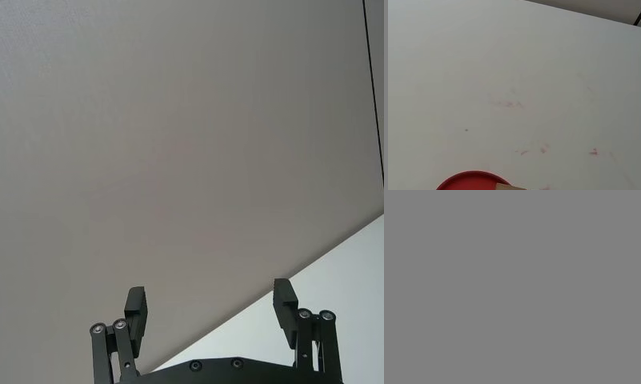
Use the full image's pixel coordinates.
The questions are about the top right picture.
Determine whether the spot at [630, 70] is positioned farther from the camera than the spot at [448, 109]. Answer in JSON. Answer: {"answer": true}
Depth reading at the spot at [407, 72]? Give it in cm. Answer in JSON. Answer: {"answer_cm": 25.9}
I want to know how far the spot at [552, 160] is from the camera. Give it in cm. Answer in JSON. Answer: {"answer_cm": 22.9}
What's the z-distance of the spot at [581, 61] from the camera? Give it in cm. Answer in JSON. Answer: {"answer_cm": 32.7}
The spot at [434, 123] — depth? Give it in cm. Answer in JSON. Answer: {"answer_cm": 22.7}
